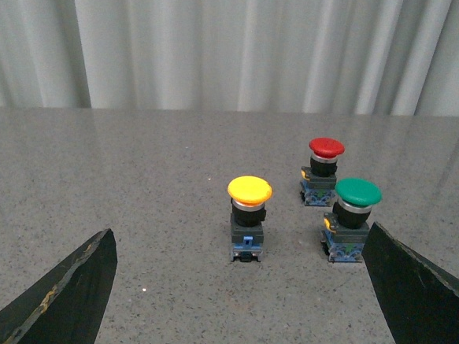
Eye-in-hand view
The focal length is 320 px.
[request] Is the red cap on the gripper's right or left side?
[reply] Right
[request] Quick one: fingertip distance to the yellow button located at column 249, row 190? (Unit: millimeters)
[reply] Around 170 millimeters
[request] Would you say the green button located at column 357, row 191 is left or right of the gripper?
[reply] Right
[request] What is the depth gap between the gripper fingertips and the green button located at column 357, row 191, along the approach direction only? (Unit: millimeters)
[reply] Around 143 millimeters
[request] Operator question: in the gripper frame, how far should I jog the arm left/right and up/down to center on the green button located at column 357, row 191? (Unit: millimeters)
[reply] Right 118 millimeters, down 82 millimeters
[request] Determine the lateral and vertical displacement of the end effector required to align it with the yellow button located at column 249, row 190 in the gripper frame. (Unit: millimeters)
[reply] Right 27 millimeters, down 82 millimeters
